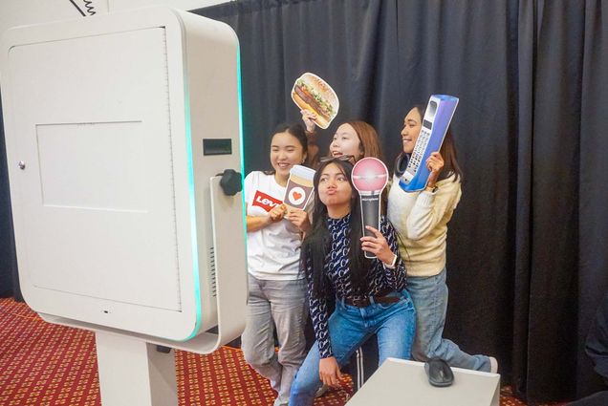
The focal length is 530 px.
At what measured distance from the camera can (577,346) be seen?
2316 millimetres

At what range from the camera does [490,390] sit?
1.24 metres

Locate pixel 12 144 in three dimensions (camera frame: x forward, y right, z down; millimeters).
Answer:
(1091, -594, -119)

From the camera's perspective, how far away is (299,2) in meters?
2.80

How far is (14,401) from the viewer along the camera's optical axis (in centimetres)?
260

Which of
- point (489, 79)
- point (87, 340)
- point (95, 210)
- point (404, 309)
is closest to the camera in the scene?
point (95, 210)

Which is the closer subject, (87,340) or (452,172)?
(452,172)

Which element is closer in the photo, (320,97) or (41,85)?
(41,85)

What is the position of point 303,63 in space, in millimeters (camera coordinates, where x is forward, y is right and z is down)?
(2822, -3, -737)

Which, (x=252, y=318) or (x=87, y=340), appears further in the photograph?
(x=87, y=340)

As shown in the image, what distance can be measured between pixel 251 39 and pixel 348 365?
6.10ft

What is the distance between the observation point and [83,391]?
2.69 meters

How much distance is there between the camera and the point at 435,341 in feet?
6.81

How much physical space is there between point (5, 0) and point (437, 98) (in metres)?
3.91

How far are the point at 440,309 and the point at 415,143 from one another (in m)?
0.66

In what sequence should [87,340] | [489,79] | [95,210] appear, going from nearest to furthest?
[95,210]
[489,79]
[87,340]

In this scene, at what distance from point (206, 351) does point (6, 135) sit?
62cm

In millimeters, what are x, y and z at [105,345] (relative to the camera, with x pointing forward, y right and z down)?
(1106, -411, 295)

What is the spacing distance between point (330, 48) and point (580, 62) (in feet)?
3.79

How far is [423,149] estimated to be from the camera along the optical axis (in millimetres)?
1915

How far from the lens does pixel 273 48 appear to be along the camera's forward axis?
2918mm

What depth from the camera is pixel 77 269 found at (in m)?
1.03

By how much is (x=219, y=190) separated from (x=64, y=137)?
1.07ft
